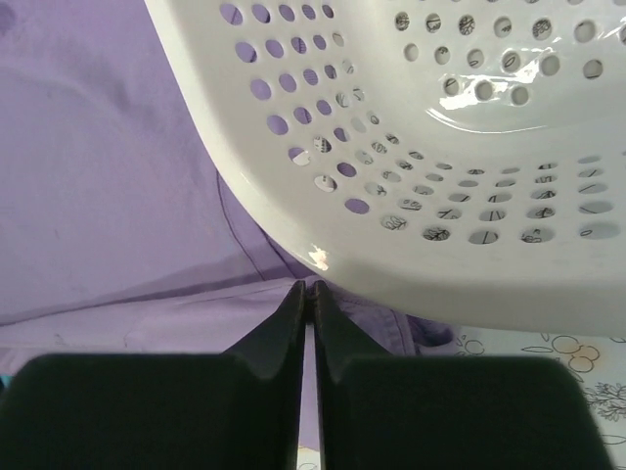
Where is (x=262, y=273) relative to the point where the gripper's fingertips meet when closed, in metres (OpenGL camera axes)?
(-0.030, -0.002, -0.088)

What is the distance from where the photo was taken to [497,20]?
0.131 m

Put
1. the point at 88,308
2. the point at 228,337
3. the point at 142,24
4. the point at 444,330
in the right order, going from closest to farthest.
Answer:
the point at 444,330 → the point at 142,24 → the point at 228,337 → the point at 88,308

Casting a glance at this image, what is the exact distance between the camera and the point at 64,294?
402 mm

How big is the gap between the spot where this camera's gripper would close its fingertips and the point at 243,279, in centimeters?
10.8

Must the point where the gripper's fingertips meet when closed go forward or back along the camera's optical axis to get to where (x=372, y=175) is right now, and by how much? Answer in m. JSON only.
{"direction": "back", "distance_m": 0.025}

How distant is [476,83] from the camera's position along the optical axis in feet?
0.459

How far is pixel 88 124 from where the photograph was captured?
285 mm

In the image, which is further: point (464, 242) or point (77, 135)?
point (77, 135)

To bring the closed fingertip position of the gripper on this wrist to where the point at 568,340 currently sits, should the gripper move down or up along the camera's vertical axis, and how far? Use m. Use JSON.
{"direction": "down", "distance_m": 0.022}

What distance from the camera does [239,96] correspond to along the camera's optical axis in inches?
4.28

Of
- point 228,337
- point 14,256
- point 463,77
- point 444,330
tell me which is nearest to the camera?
point 463,77

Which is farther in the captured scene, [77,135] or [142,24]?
[77,135]

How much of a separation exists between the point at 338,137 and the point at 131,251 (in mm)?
236

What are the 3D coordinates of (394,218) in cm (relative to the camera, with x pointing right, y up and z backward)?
(2.3, 0.6, -10.8)

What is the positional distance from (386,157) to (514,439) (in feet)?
0.379

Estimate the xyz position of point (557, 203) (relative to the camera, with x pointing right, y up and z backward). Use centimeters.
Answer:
(6.4, 0.9, -10.0)

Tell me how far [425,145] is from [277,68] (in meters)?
0.065

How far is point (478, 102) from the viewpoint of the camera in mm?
141

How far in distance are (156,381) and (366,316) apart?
0.560 ft

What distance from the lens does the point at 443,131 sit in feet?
0.489

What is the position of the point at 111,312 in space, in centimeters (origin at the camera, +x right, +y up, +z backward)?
(-18.7, -6.8, -35.5)

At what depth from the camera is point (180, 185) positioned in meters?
0.251

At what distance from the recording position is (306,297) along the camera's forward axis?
0.129 m

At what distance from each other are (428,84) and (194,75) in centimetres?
9.1

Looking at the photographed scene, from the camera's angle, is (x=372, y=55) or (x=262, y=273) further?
(x=262, y=273)

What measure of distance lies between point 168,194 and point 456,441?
0.852ft
